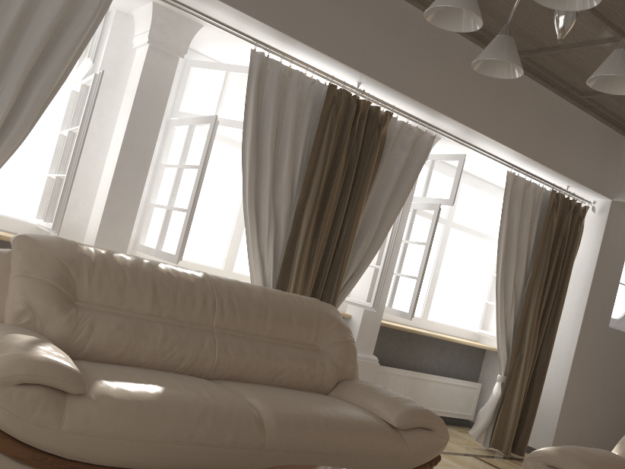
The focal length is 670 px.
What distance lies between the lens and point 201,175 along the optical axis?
3974 mm

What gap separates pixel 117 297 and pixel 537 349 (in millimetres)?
4007

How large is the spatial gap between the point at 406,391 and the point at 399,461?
287 cm

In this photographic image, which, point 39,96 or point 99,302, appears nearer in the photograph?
point 99,302

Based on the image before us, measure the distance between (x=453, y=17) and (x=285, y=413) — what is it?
1606mm

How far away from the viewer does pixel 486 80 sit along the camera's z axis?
482 cm

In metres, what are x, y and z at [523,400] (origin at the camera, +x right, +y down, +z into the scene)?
(1.77, 1.39, 5.67)

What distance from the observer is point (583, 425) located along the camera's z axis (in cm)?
597

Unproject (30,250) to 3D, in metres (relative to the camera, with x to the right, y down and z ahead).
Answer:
(-1.14, 0.06, 2.69)

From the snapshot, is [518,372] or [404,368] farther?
[404,368]

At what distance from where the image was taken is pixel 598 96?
519 centimetres

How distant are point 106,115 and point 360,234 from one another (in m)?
1.82

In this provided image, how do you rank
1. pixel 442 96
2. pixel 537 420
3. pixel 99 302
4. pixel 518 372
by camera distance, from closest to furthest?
pixel 99 302, pixel 442 96, pixel 518 372, pixel 537 420

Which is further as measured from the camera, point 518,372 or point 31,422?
point 518,372

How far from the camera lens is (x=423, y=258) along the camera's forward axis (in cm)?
514

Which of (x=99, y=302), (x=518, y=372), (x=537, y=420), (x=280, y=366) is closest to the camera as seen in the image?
(x=99, y=302)

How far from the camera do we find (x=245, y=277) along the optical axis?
5.02m

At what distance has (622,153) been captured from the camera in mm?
5879

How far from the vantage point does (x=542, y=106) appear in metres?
5.20

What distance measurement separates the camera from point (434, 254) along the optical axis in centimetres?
617

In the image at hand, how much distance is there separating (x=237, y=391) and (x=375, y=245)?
203 cm

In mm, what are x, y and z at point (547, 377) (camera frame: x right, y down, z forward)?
(2055, 1250, 5921)

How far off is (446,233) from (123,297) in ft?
12.9
